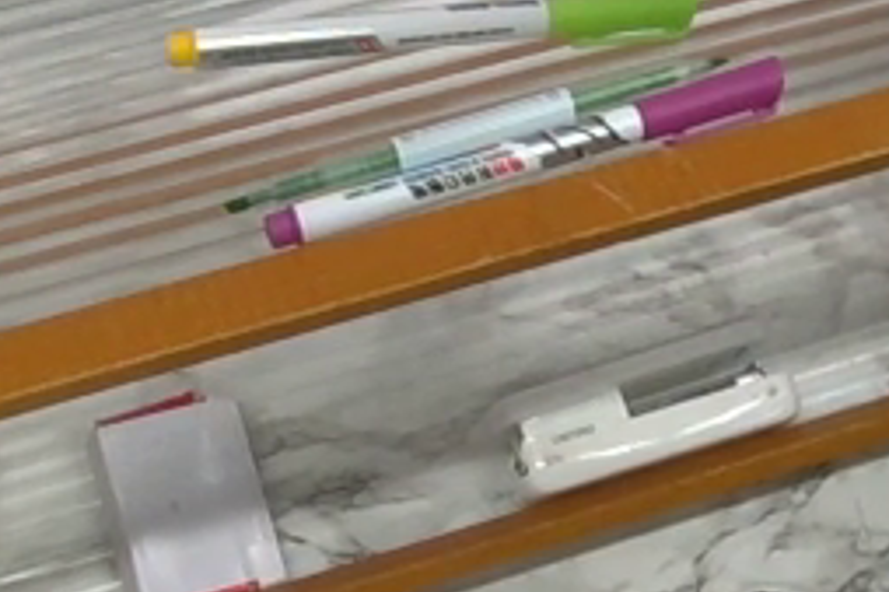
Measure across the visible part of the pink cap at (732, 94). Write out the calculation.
Actual size ≈ 4.0 cm
Endpoints: (640, 118), (783, 82)
Apparent size = sqrt((783 - 640)^2 + (118 - 82)^2) = 147 px
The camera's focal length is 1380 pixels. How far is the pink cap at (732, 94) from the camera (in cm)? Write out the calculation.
Depth = focal length * actual size / apparent size = 1380 * 4.0 / 147 = 37.6 cm
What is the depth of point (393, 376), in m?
0.502
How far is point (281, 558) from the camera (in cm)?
46.4
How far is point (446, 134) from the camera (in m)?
0.347
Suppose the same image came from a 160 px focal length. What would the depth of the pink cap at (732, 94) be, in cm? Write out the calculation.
Depth = focal length * actual size / apparent size = 160 * 4.0 / 147 = 4.4 cm
